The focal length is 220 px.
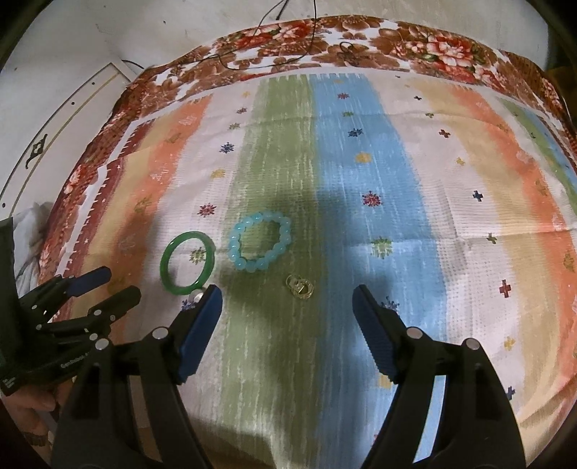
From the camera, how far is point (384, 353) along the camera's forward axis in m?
0.073

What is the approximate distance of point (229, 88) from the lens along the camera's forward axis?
1.394ft

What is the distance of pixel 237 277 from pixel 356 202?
0.143 meters

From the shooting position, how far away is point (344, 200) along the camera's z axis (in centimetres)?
22.9

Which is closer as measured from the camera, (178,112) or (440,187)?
(440,187)

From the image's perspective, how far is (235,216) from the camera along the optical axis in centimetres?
24.5

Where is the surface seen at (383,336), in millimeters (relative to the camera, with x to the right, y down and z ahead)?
(38, 41, 76)

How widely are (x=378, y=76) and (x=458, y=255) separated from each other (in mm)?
407

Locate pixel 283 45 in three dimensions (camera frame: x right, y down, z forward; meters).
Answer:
(-0.015, -0.580, 0.502)

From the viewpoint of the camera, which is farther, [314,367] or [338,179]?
[338,179]

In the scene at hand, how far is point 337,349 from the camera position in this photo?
0.529 feet

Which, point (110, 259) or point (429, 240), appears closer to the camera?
point (429, 240)

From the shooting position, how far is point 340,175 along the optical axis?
0.245m

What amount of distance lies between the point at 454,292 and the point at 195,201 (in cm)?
31.2

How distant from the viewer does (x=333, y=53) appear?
1.490 feet

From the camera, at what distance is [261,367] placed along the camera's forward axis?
164 mm

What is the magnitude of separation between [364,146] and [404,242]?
141 millimetres
